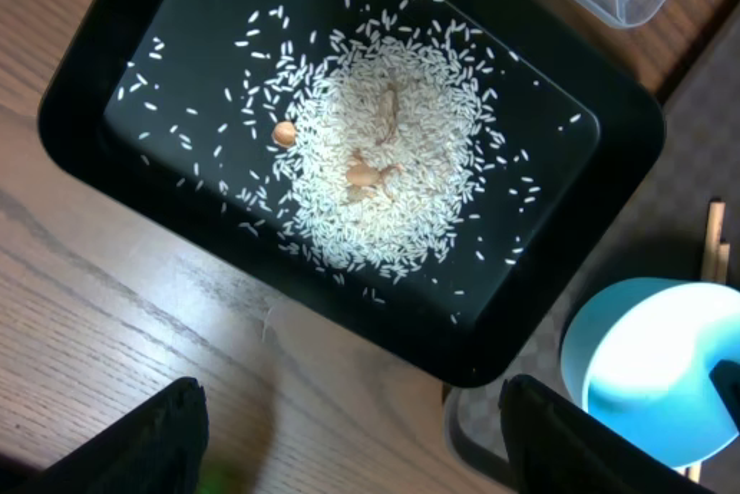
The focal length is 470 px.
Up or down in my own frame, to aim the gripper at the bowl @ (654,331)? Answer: The gripper should go down.
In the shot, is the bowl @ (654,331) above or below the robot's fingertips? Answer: In the shot, the bowl @ (654,331) is above the robot's fingertips.
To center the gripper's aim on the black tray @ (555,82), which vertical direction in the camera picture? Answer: Move the hand up.
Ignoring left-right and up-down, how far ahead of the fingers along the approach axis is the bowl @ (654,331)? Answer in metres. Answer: 0.173 meters more.
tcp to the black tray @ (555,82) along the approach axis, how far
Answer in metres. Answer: It's 0.211 meters.
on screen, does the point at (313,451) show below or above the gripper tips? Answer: The point at (313,451) appears below the gripper tips in the frame.
